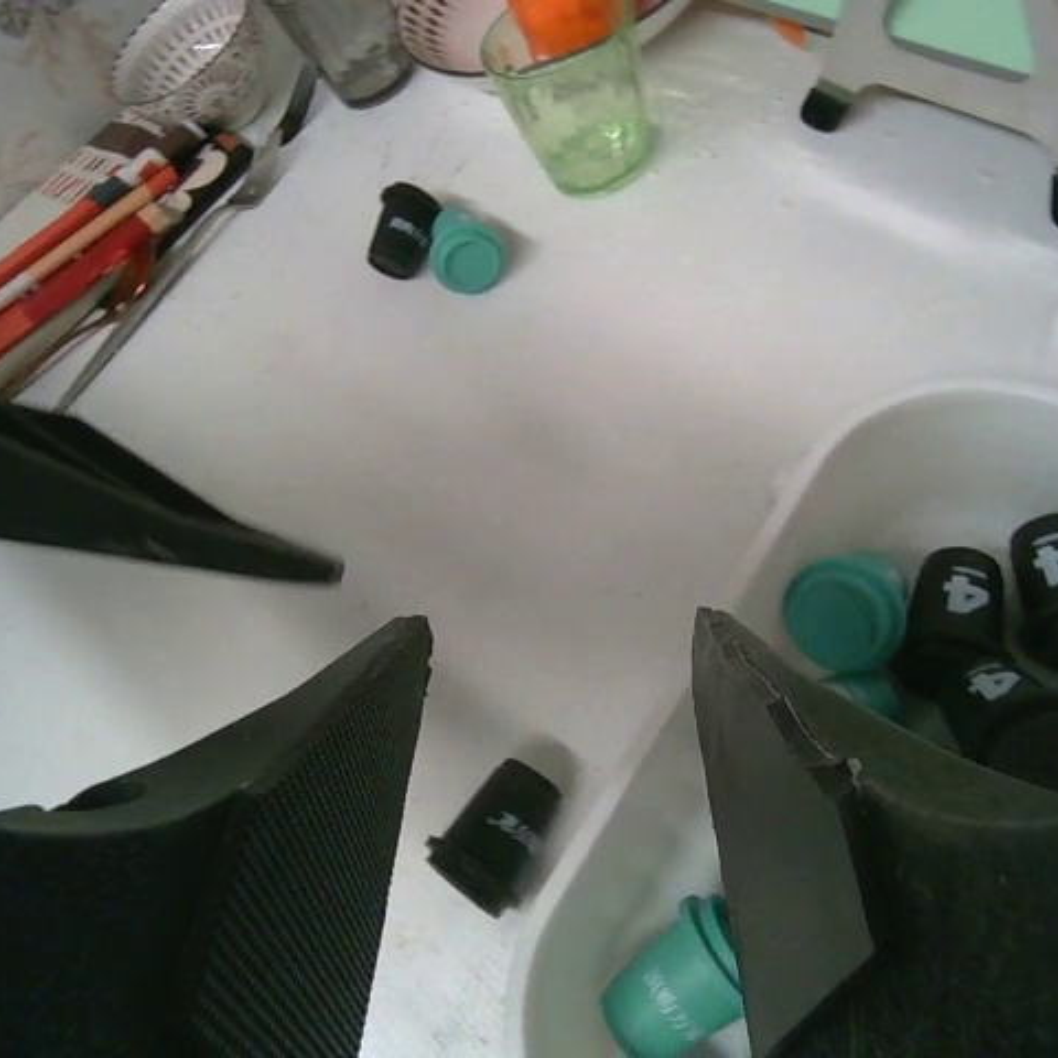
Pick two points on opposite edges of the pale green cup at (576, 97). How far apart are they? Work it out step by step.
Actual size ≈ 6.3 cm
Edges: (509, 111), (639, 86)
Size in the image = √((639 − 509)² + (111 − 86)²) = 132 px
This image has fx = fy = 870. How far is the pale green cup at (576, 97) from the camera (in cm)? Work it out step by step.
Depth = focal length × actual size ÷ size in the image = 870 × 6.3 ÷ 132 = 41.5 cm
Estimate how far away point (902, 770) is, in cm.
8.0
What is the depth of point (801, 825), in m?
0.08
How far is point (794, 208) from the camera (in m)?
0.40
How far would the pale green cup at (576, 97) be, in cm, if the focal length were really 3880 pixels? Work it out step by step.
Depth = focal length × actual size ÷ size in the image = 3880 × 6.3 ÷ 132 = 185.2 cm
